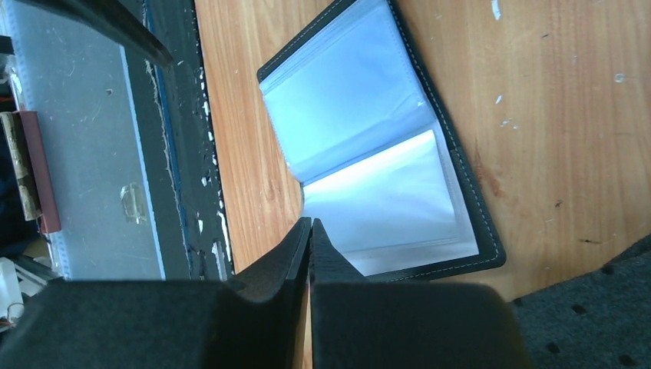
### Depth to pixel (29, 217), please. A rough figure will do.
0.51 meters

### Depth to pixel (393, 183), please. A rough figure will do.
0.17 meters

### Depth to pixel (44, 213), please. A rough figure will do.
0.54 meters

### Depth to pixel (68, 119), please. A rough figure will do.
0.46 meters

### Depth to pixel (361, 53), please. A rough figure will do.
0.17 meters

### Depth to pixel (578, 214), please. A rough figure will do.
0.14 meters

